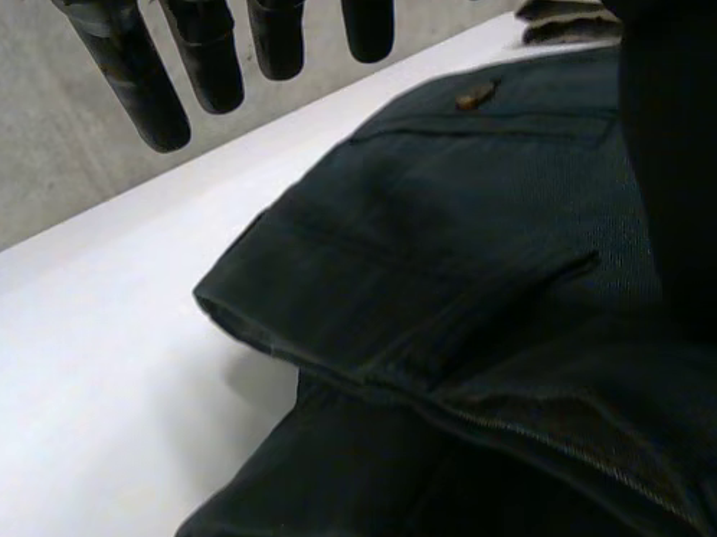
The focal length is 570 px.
1. depth from camera for the spot at pixel 159,19
Measure in cm. Round it.
62
2. depth from camera for the spot at pixel 555,16
Measure in cm. Round it.
53
3. depth from camera for the spot at pixel 185,462
Measure in cm. Round it.
21
4. depth from camera for the spot at pixel 66,439
Measure in cm. Round it.
25
5. depth from camera for the spot at pixel 82,474
Measure in cm. Round it.
22
6. depth from camera for the spot at pixel 226,169
Measure in cm. Round it.
57
7. How far into the scene is the spot at pixel 61,121, counting from the camera in cm? Round it.
59
